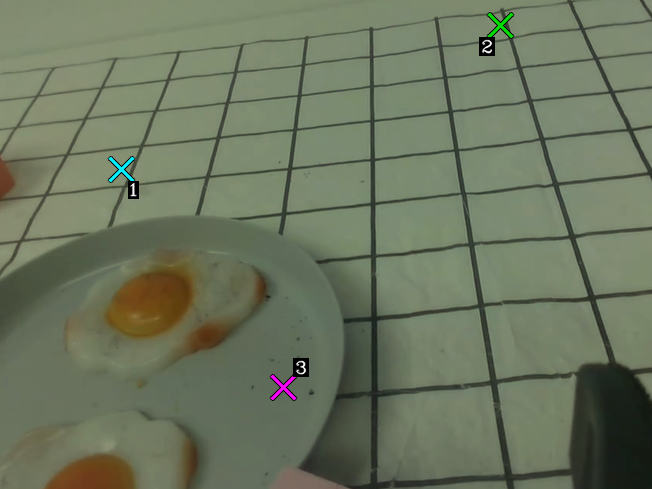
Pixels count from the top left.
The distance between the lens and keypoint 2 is 490mm.
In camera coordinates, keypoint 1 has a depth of 435mm.
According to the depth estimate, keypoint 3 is 286mm from the camera.
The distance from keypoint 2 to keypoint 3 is 329mm.
